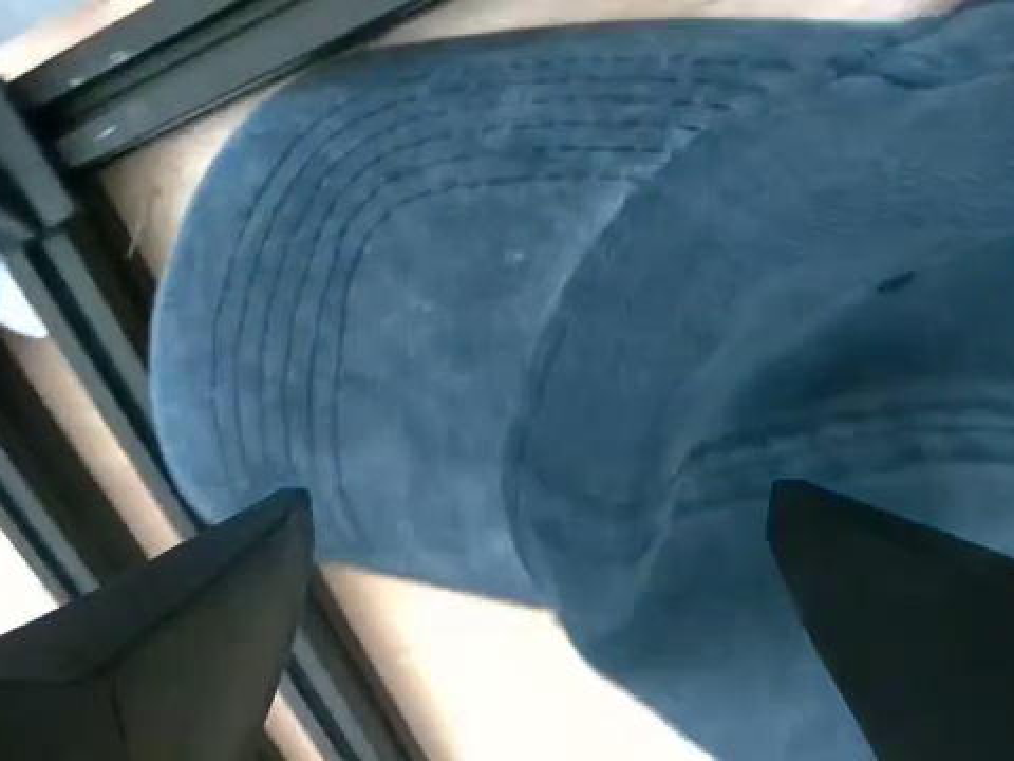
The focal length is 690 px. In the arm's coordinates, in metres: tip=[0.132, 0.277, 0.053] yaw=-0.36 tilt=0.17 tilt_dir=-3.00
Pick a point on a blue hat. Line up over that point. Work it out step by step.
Blue hat: at (613, 271)
Going straight down, the gripper lands at: (537, 476)
Error right in the image ≈ 0.009 m
Error up in the image ≈ 0.035 m
Image right, in the arm's axes = (cos(yaw), sin(yaw)) = (cos(-0.36), sin(-0.36)) = (0.936, -0.352)
Image up, in the arm's axes = (-sin(yaw), cos(yaw)) = (0.352, 0.936)
Move = error right × image right + error up × image up = 0.009 × (0.936, -0.352) + 0.035 × (0.352, 0.936) = (0.021, 0.030) m
Goal = tip + move = (0.132, 0.277) + (0.021, 0.030) = (0.153, 0.307) m
Length of the move = √(0.021² + 0.030²) = 0.037 m
Lined up to begin with (within 0.02 m)? 0.037 ≥ 0.02, so no
